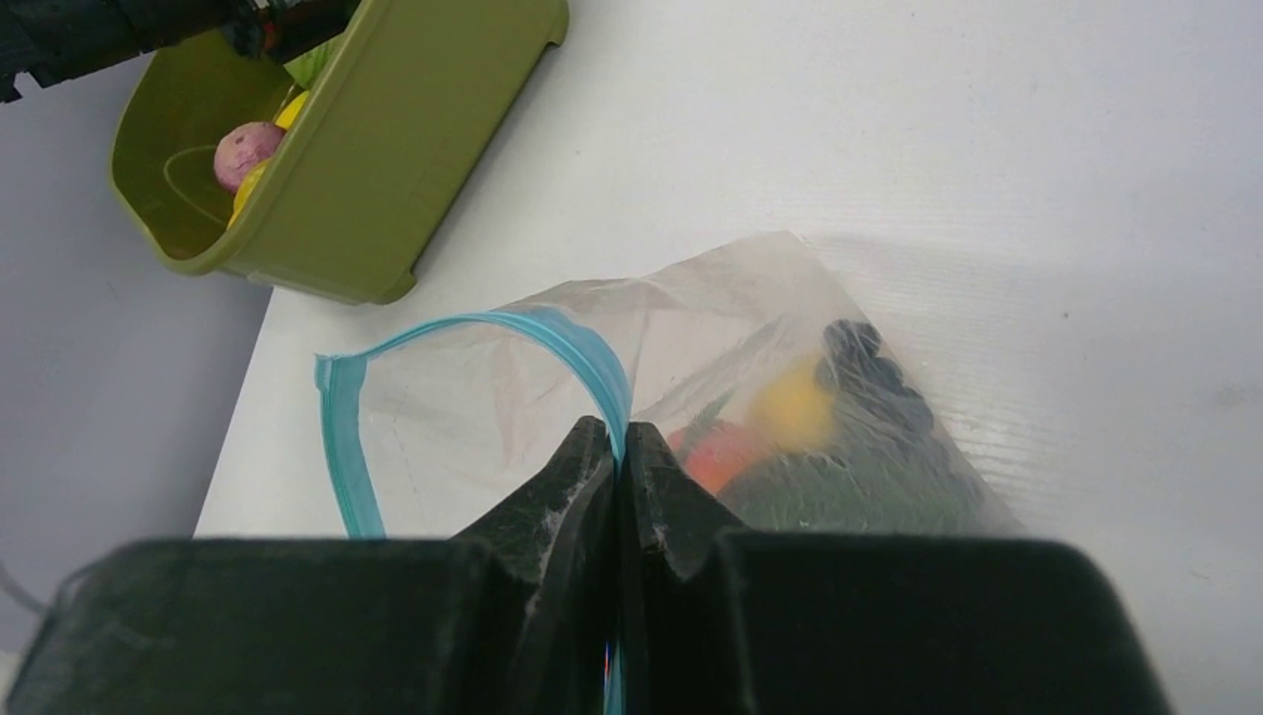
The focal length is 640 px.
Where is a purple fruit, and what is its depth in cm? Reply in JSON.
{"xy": [252, 142], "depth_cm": 56.9}
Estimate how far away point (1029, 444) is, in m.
0.316
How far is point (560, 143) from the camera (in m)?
0.524
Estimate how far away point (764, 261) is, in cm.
40.7
